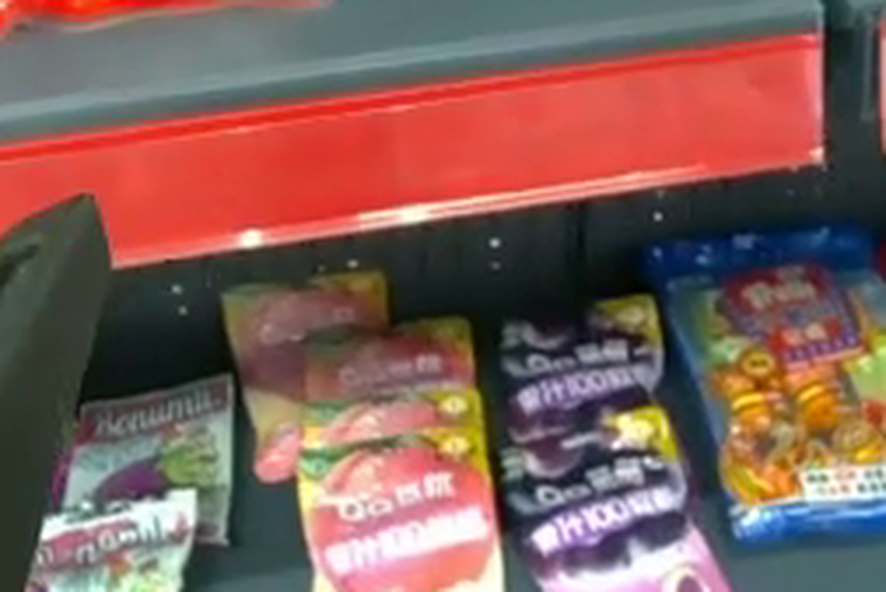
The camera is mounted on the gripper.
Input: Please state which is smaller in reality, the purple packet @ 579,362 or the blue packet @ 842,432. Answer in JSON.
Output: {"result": "purple packet"}
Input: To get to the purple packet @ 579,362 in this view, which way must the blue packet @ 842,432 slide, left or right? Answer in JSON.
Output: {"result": "left"}
